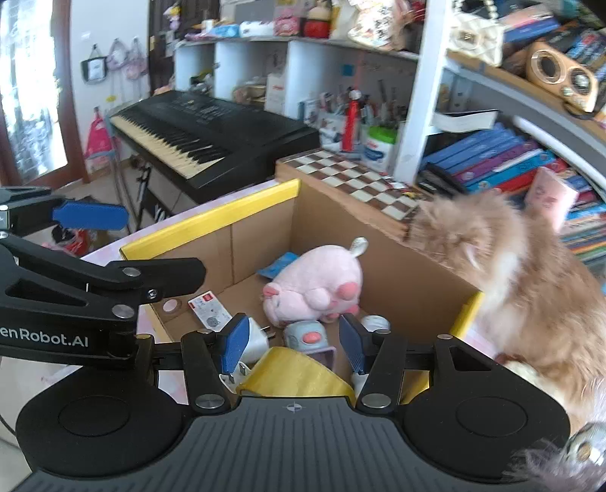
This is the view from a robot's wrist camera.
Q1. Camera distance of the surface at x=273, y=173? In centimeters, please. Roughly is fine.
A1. 60cm

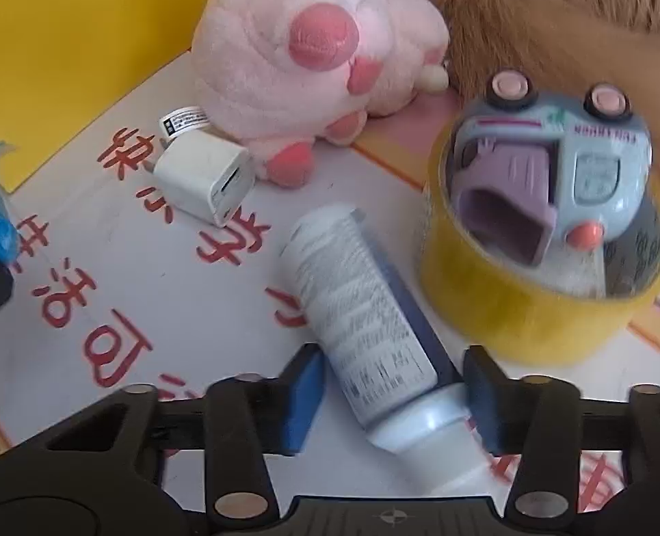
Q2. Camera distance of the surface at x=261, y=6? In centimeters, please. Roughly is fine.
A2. 15cm

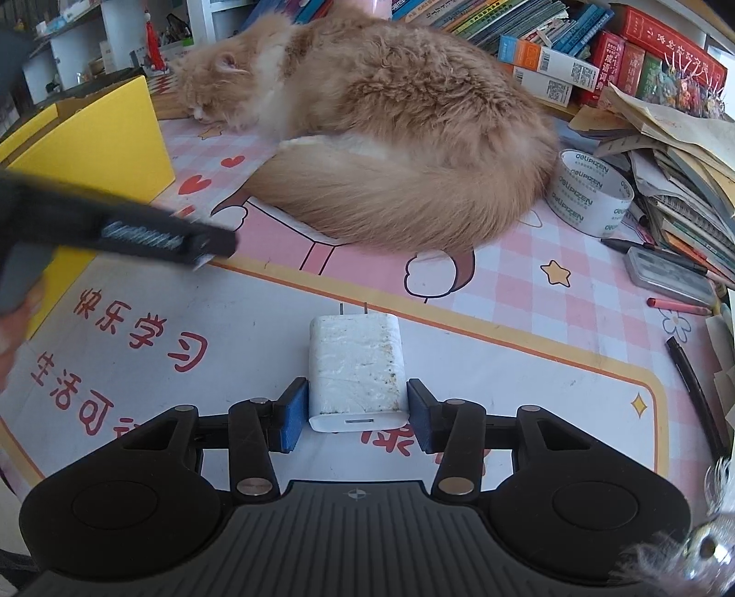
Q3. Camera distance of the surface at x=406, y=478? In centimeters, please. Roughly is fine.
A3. 14cm

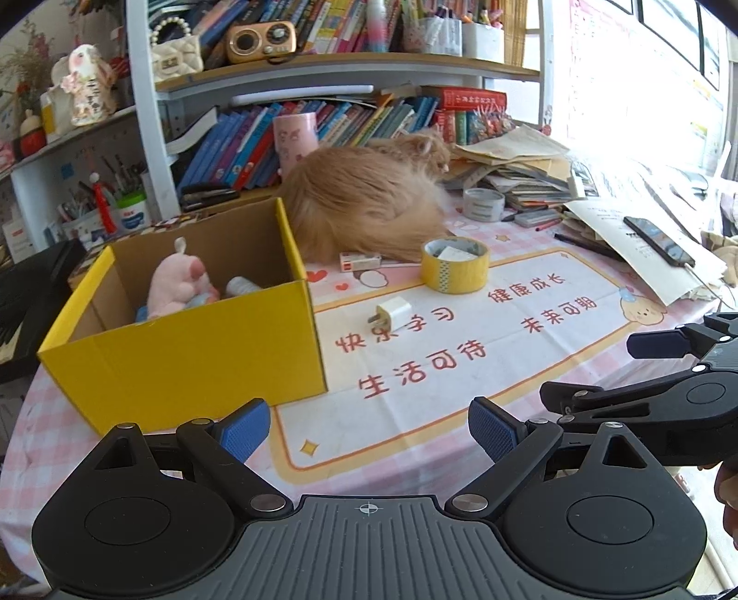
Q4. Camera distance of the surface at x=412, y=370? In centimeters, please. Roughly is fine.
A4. 32cm

